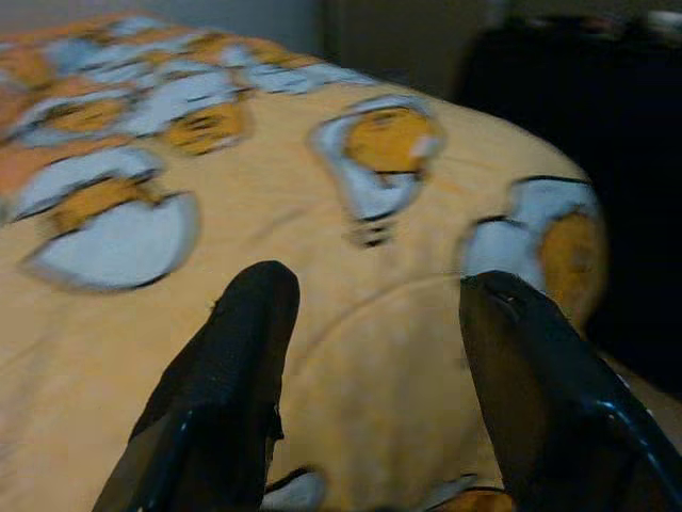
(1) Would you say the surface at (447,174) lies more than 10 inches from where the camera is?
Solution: yes
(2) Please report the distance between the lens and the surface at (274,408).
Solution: about 3.0 inches
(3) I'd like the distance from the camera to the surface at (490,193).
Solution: about 14.0 inches
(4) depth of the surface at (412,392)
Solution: about 10.1 inches
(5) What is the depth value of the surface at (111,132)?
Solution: about 18.6 inches
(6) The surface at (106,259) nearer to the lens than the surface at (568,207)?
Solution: yes
